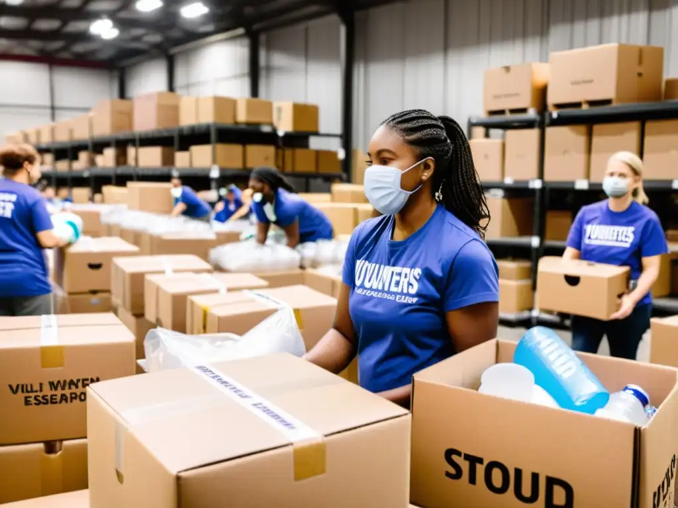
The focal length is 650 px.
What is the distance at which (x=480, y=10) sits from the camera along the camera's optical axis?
27.7ft

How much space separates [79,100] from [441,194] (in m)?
19.1

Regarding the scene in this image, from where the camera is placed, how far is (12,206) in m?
3.16

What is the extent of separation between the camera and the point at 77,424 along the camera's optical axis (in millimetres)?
1912

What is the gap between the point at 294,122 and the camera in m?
8.58

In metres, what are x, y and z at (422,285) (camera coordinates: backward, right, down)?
(-1.52, 0.20, 0.07)

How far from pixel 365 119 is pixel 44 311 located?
772 centimetres

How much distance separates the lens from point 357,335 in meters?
1.76

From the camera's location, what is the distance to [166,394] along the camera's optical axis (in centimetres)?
103

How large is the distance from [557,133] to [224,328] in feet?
13.4

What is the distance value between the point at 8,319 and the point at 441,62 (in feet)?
25.7

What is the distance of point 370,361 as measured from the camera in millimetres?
1628

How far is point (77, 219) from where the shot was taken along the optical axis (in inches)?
149

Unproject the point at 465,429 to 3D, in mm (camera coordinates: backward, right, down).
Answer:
(-1114, 218, 302)

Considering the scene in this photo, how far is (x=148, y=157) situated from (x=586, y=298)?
316 inches

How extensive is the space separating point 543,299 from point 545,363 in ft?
7.84

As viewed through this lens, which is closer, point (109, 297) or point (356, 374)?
point (356, 374)

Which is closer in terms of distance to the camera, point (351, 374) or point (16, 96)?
point (351, 374)

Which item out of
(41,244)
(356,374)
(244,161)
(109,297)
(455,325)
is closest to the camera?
(455,325)

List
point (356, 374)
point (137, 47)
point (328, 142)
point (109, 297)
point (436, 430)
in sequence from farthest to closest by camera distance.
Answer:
point (137, 47) > point (328, 142) > point (109, 297) > point (356, 374) > point (436, 430)

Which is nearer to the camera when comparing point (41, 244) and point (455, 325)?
point (455, 325)

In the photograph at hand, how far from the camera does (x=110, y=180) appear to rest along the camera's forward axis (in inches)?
530

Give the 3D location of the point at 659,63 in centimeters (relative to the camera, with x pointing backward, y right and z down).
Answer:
(-526, 260, -155)
